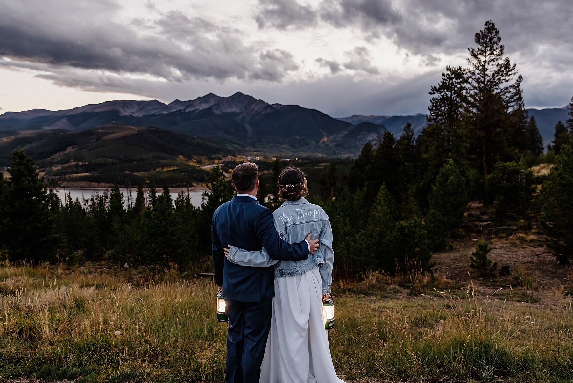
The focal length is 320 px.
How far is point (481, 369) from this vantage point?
371cm

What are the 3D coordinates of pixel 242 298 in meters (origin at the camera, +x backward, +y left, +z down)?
(-3.05, 0.42, 1.01)

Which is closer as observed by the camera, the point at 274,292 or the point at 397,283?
the point at 274,292

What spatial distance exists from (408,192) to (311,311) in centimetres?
2322

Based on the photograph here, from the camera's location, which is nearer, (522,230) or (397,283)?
(397,283)

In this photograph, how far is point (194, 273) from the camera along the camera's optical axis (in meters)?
14.3

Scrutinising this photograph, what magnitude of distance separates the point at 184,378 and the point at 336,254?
9061mm

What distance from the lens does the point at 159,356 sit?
4.14 metres

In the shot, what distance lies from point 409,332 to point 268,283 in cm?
298

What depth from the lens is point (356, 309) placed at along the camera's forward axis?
23.2ft

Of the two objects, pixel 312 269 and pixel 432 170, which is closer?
pixel 312 269

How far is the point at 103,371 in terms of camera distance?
378 centimetres

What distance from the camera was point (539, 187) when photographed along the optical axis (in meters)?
21.3

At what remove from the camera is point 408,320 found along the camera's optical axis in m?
5.62

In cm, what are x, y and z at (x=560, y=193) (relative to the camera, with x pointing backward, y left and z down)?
(-1069, -904, 7)

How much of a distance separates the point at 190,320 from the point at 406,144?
39397 millimetres

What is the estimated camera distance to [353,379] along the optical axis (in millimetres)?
3693

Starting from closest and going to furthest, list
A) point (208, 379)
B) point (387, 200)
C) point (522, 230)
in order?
1. point (208, 379)
2. point (522, 230)
3. point (387, 200)

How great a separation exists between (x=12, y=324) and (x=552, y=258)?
15.9m

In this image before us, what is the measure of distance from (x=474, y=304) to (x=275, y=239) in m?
5.59

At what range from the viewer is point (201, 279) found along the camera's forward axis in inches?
496

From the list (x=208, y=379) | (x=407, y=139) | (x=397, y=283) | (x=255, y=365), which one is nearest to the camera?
(x=255, y=365)

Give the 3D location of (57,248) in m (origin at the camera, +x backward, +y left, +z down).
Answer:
(-18.94, 13.39, 3.35)
